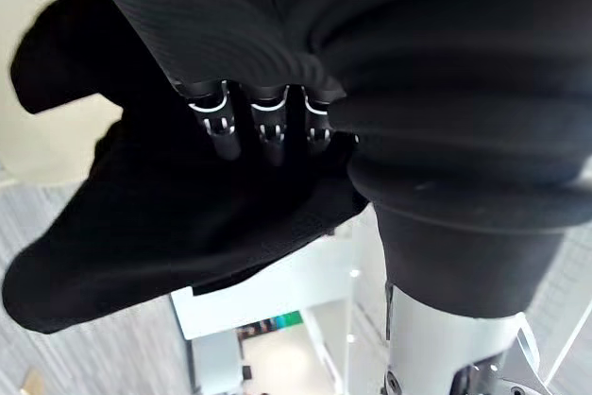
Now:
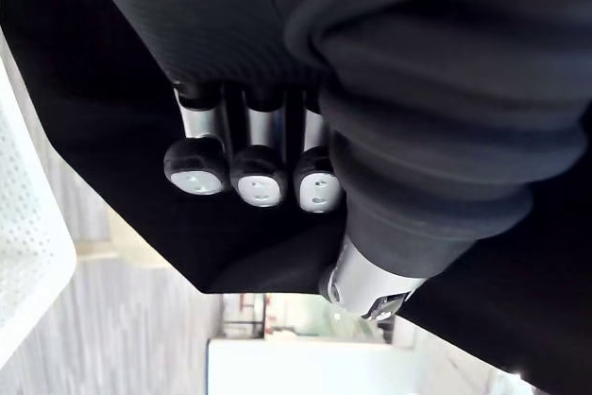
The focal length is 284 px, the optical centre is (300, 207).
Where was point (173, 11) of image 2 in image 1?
on the gripper
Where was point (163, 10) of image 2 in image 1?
on the gripper
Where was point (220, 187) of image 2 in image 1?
moved
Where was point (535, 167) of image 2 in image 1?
on the gripper
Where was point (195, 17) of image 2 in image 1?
on the gripper
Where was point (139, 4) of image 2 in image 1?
on the gripper
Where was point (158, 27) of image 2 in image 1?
on the gripper
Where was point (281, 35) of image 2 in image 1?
on the gripper
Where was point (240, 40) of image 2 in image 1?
on the gripper
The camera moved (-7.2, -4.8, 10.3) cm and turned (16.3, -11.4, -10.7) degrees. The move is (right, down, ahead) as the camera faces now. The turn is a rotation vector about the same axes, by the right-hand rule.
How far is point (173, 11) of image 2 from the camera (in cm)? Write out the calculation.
Match in image 1: it moves with the camera, so can't triangulate
Depth: about 6.5 cm
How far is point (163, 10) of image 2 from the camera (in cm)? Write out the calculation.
Match in image 1: it moves with the camera, so can't triangulate
Depth: about 6.5 cm
